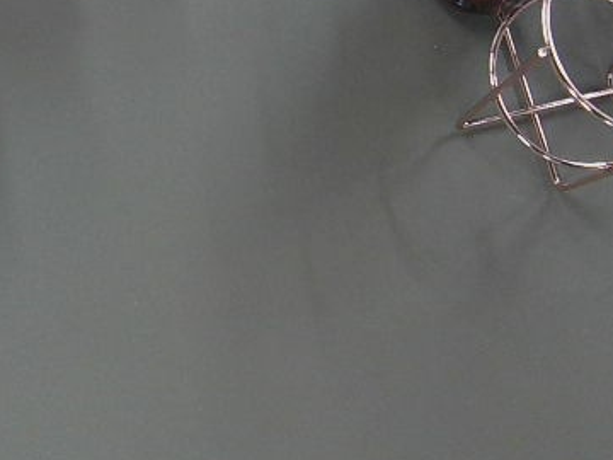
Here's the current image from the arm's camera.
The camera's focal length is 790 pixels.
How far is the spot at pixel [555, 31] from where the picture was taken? 0.430 m.
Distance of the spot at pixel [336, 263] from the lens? 0.398 m.
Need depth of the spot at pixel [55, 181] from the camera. 0.386 m.
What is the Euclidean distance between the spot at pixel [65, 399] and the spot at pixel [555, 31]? 0.316 m.
